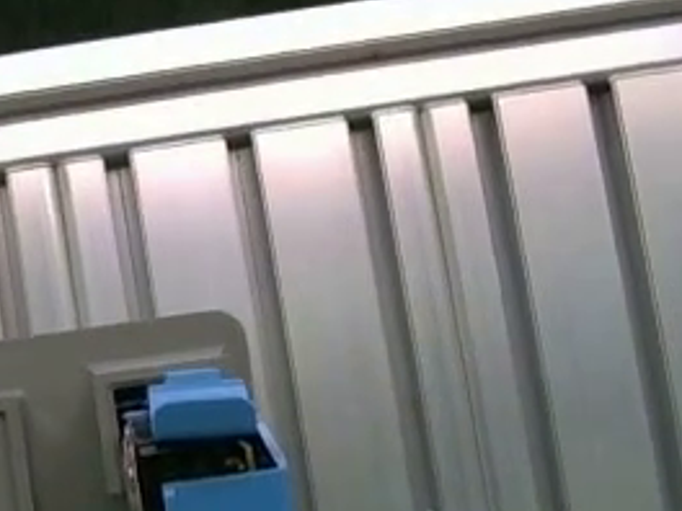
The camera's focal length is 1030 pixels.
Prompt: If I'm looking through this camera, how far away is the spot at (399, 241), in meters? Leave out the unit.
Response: 0.336

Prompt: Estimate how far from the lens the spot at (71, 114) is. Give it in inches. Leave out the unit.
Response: 12.7

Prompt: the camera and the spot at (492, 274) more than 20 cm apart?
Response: yep

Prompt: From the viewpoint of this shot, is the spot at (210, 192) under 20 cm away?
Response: nope

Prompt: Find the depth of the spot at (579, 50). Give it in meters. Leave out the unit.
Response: 0.354

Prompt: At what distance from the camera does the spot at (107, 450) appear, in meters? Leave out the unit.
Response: 0.279

